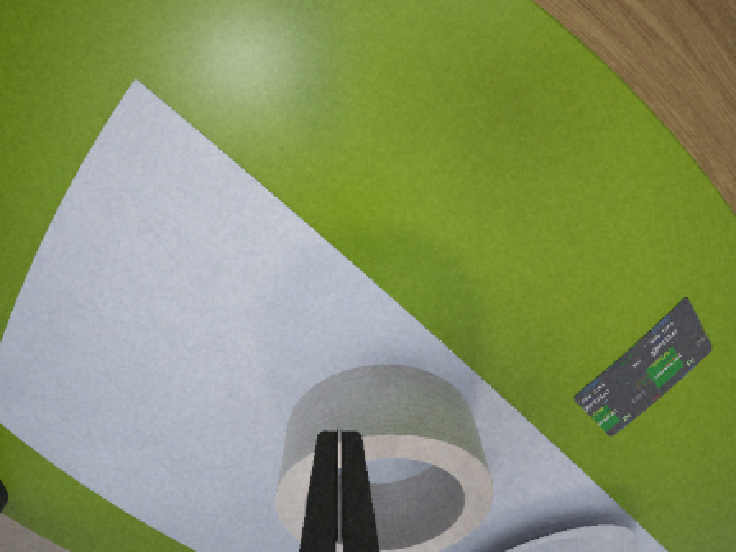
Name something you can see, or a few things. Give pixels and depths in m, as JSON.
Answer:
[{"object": "card", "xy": [646, 370], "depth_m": 0.223}]

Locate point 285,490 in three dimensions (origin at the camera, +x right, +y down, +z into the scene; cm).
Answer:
(-3.7, 9.6, 18.4)

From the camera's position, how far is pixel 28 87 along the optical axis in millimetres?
151

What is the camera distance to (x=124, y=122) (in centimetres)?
16.2

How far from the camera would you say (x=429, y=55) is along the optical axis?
15.7 cm

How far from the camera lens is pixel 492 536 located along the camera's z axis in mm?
283

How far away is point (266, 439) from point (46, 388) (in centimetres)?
14.1

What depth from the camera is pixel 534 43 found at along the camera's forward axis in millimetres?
155

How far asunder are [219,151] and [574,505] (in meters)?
0.314

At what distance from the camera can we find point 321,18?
5.93 inches

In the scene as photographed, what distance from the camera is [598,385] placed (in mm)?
225

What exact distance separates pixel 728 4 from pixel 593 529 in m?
1.274

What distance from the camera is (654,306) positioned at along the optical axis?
0.676 ft

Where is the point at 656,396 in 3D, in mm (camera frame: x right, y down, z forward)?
(177, 71, 232)
